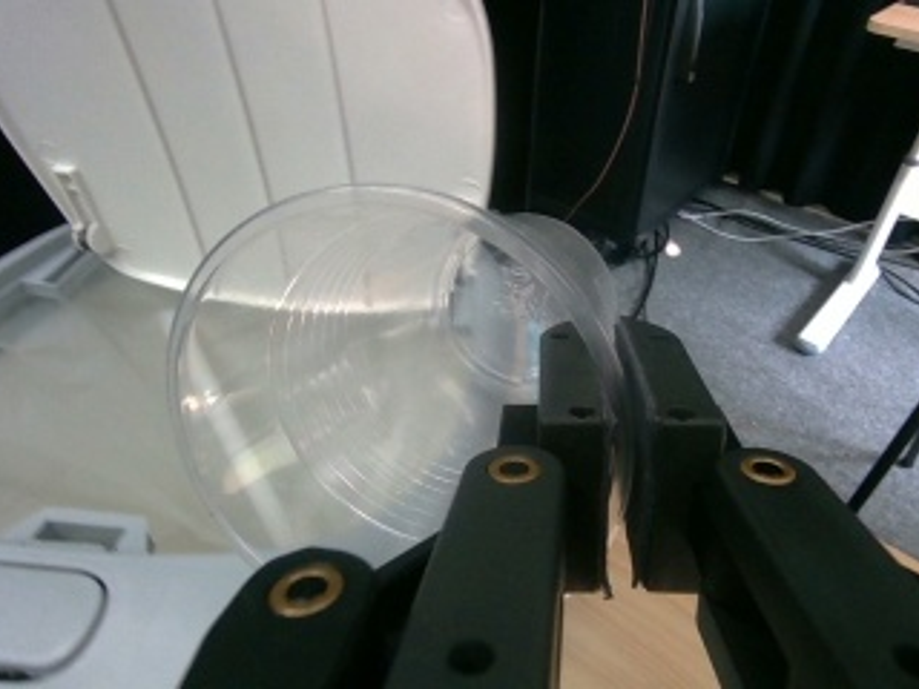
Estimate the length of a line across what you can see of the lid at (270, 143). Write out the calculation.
Actual span ≈ 17.0 cm
Edge pixels: (15, 143), (492, 143)
Span in pixels = 492 - 15 = 477 px
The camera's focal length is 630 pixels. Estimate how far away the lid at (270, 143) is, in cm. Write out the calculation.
Distance = focal length * actual span / span in pixels = 630 * 17.0 / 477 = 22.5 cm
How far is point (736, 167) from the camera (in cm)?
216.3
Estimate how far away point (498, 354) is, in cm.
18.1
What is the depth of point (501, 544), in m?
0.061
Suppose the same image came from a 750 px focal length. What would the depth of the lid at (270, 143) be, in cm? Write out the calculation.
Distance = focal length * actual span / span in pixels = 750 * 17.0 / 477 = 26.7 cm
